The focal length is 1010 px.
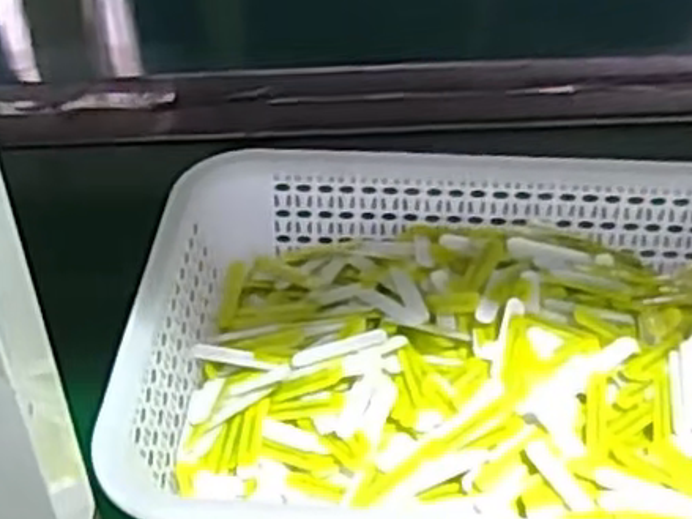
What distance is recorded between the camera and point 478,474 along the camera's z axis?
46.7cm

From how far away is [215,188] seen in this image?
1.968 feet

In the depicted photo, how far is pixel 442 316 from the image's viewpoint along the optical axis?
544 millimetres

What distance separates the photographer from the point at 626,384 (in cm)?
51.9

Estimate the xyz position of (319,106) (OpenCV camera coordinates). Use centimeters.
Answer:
(-2.2, -12.0, 82.2)

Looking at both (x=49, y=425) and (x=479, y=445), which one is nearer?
(x=49, y=425)

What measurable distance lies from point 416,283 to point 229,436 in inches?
5.32

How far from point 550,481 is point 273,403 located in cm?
14.9

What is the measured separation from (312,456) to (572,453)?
0.126m

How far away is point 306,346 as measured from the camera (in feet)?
1.775

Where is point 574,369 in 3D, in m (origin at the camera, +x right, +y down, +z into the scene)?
(0.115, 0.056, 0.508)

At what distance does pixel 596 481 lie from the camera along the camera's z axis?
1.521 ft

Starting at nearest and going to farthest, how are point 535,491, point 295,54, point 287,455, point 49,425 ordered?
point 49,425, point 535,491, point 287,455, point 295,54

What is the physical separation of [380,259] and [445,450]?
140mm

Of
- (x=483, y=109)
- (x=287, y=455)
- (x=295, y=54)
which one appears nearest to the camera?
(x=287, y=455)

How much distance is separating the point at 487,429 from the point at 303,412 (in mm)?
97

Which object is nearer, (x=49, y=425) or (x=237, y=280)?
(x=49, y=425)

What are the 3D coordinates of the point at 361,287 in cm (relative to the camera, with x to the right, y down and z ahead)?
(0.9, 1.7, 56.9)

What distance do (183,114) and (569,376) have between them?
0.395 meters

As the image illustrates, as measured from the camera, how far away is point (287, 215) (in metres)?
0.614

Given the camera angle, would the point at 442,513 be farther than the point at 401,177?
No

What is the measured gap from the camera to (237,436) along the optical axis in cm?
50.9

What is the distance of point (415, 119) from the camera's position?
33.27 inches
